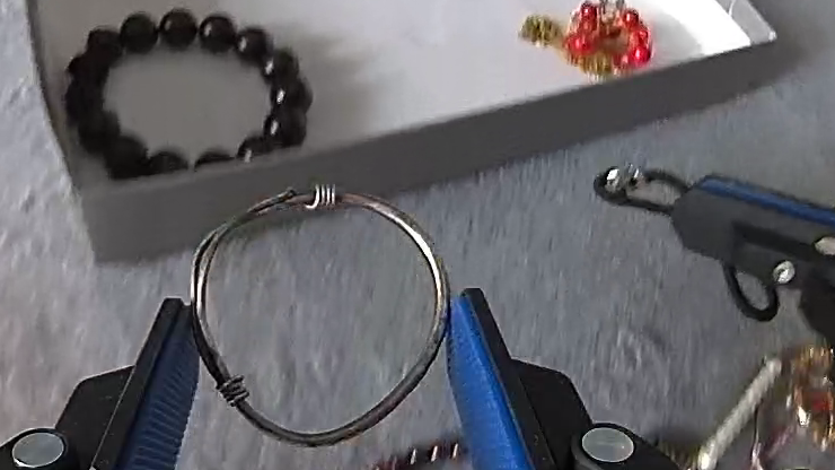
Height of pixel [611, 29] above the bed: 19 mm
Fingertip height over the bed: 56 mm
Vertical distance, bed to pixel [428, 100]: 0 mm
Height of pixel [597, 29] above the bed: 19 mm
